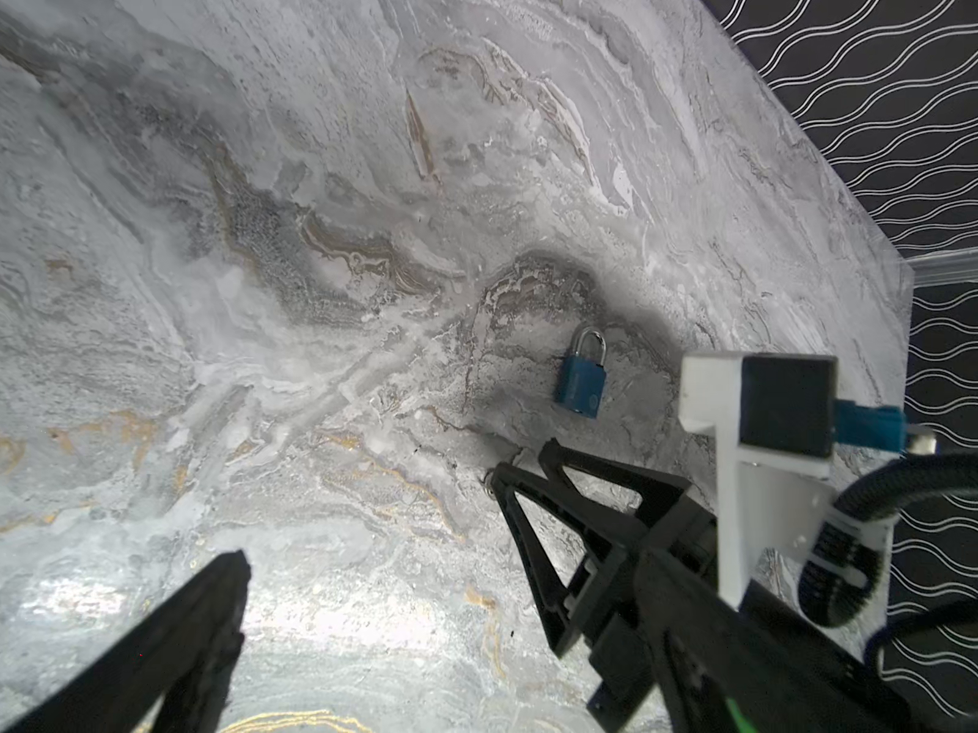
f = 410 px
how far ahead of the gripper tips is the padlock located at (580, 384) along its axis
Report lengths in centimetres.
19 cm
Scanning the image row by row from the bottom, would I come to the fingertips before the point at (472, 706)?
no
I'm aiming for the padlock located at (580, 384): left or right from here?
right
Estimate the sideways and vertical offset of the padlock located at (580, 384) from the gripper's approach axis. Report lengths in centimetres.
right: 10 cm, down: 7 cm
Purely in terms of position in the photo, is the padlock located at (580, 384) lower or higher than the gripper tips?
higher
